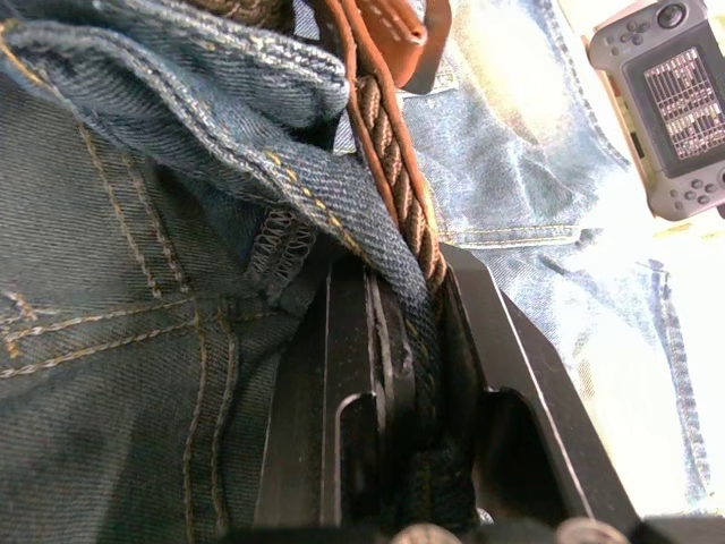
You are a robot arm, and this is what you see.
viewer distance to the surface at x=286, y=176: 2.5 inches
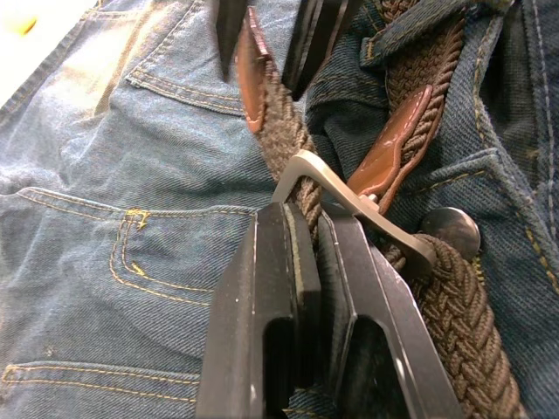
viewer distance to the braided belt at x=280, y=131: 4.0 inches
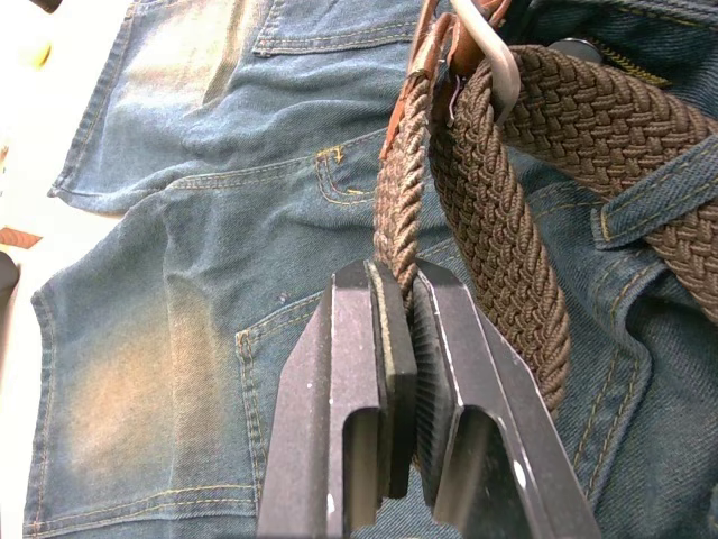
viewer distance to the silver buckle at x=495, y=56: 4.1 inches
